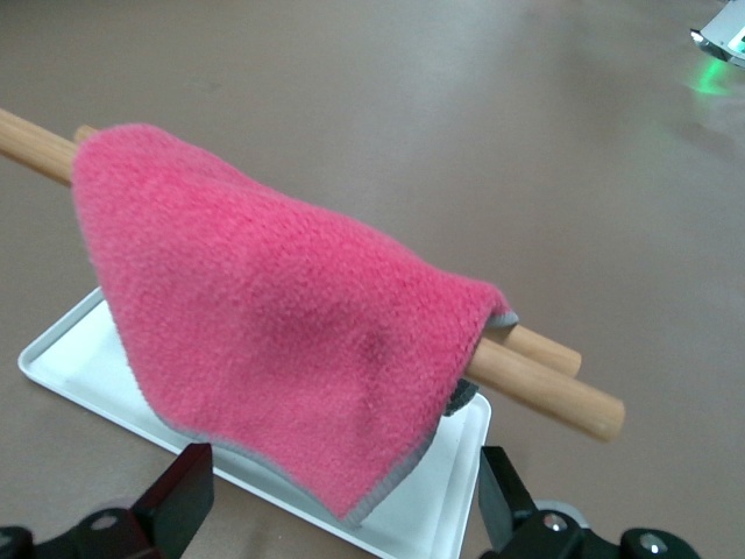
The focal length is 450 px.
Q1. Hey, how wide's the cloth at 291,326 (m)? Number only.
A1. 0.121

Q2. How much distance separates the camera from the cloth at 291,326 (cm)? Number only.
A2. 13.8

